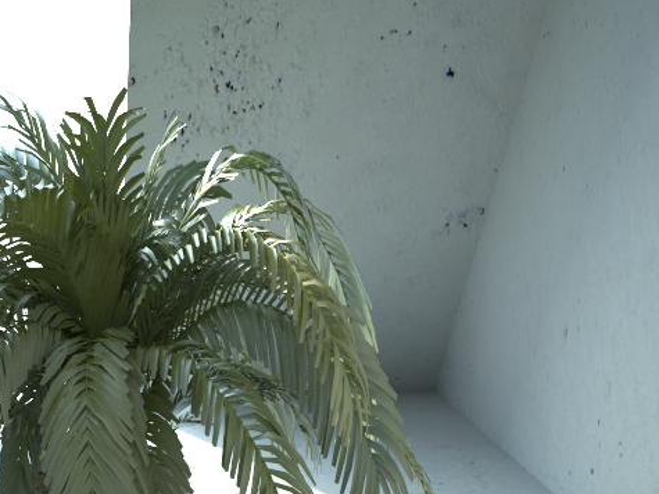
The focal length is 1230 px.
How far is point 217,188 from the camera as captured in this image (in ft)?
6.84

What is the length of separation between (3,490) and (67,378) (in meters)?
0.22

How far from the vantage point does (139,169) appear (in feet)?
9.68

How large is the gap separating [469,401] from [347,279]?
1.25m

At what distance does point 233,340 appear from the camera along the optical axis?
72.1 inches

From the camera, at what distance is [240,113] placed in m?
2.87

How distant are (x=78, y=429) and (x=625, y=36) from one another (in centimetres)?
133

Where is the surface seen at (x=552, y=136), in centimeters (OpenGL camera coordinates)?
(51, 25, -276)

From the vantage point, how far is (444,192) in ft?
10.3

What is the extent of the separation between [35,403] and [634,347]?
1.16 meters

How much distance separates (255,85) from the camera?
9.27 feet

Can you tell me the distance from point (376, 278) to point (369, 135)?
0.51 metres

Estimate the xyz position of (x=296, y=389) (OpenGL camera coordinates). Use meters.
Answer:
(-0.05, -0.21, -1.80)

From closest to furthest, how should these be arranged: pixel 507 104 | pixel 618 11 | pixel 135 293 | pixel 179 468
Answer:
1. pixel 179 468
2. pixel 135 293
3. pixel 618 11
4. pixel 507 104

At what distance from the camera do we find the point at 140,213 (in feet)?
6.27

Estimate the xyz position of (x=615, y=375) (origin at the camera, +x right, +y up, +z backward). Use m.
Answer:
(0.57, -0.26, -2.45)

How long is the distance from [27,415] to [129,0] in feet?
3.75

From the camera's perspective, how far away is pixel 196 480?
112 inches

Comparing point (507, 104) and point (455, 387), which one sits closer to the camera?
point (507, 104)

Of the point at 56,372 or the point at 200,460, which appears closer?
the point at 56,372

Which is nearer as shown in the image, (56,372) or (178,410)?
(56,372)

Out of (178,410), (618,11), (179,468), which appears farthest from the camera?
(178,410)

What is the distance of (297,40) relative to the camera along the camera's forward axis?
2754 millimetres
